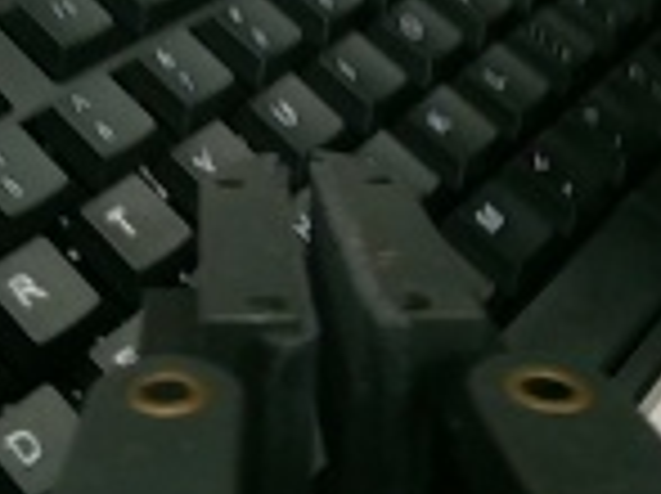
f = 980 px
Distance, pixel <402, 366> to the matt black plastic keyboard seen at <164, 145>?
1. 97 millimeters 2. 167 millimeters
1. 97 millimeters
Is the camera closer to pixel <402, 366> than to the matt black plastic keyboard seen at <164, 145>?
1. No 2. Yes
2. Yes
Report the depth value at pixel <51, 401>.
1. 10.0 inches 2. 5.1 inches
2. 5.1 inches
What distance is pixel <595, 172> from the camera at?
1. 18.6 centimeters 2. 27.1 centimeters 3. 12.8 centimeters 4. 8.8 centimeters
1. 18.6 centimeters
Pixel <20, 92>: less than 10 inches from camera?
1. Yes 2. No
1. Yes
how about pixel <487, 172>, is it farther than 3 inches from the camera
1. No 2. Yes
2. Yes
